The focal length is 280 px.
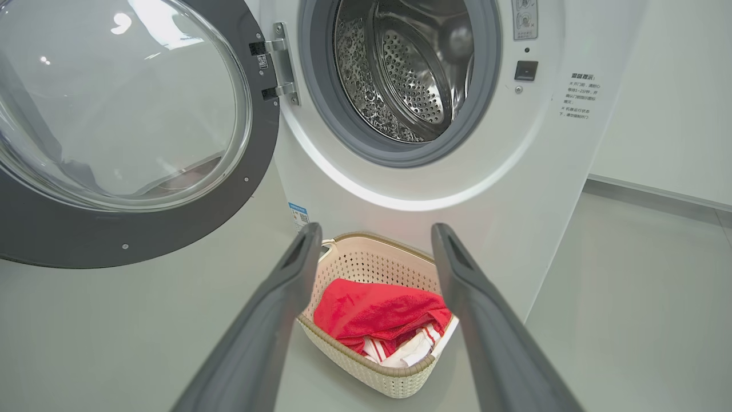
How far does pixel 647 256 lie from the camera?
0.64 meters

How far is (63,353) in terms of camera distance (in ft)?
1.75

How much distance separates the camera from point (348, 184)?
0.55 m

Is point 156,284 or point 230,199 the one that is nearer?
point 230,199

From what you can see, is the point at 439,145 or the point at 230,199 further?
the point at 230,199

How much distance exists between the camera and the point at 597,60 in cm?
25.2

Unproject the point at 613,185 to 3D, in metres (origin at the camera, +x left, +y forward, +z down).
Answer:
(-0.797, 0.868, -0.066)

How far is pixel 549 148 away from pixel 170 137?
49.3 cm

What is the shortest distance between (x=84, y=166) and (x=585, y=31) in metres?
0.56

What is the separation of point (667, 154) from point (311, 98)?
2.948ft

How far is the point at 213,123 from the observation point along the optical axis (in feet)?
1.41

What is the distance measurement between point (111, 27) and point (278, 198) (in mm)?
678

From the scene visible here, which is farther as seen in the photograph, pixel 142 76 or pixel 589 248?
pixel 589 248

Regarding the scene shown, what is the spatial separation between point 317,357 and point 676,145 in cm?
98.2

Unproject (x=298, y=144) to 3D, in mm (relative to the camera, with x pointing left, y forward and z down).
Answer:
(128, 554, -120)

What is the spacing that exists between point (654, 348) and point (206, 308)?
86.9 cm

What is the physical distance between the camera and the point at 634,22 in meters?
0.23

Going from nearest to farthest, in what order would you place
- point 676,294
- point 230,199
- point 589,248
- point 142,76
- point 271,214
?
1. point 142,76
2. point 230,199
3. point 676,294
4. point 589,248
5. point 271,214

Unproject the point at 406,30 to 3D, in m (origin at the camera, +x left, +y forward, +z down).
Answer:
(-0.103, 0.662, -0.417)

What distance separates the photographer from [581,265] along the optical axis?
24.90 inches

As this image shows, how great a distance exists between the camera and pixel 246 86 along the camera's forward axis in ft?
1.45

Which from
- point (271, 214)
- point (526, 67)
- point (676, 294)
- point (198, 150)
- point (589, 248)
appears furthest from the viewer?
point (271, 214)

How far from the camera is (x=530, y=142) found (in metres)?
0.32
